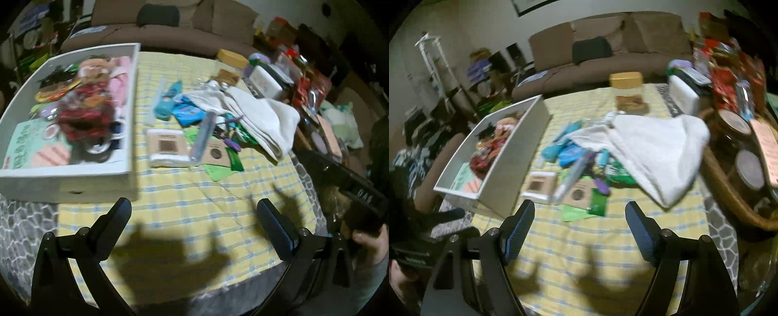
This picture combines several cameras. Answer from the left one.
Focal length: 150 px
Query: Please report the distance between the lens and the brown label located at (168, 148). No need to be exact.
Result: Estimated at 25cm.
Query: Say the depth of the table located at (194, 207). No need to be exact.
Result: Depth: 23cm.
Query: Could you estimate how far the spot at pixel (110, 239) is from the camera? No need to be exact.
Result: It's 7cm away.
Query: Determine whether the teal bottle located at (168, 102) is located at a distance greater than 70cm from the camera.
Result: no
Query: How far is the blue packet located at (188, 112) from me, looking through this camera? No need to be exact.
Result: 33cm from the camera.
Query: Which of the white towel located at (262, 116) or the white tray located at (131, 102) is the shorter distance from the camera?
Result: Pretty sure it's the white tray.
